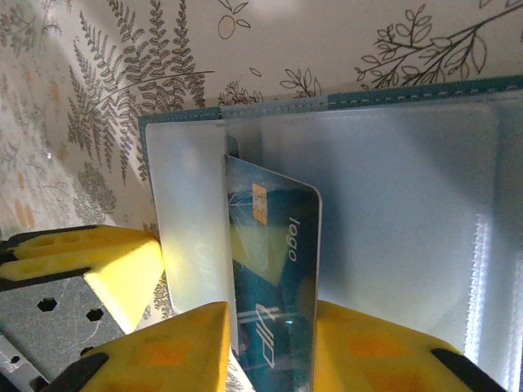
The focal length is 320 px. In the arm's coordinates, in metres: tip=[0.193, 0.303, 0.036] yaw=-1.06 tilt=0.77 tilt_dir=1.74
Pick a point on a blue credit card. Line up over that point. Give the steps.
Blue credit card: at (274, 246)
Spot straight below the gripper: (271, 314)
Gap right in the picture ≈ 0.001 m
Gap up in the picture ≈ 0.022 m
Picture right, in the arm's axes = (cos(yaw), sin(yaw)) = (cos(-1.06), sin(-1.06)) = (0.489, -0.872)
Picture up, in the arm's axes = (-sin(yaw), cos(yaw)) = (0.872, 0.489)
Move = gap right × picture right + gap up × picture up = 0.001 × (0.489, -0.872) + 0.022 × (0.872, 0.489) = (0.020, 0.010) m
Goal = tip + move = (0.193, 0.303) + (0.020, 0.010) = (0.213, 0.313) m
Distance to move = √(0.020² + 0.010²) = 0.022 m
Lined up already (within 0.02 m)? 0.022 ≥ 0.02, so no
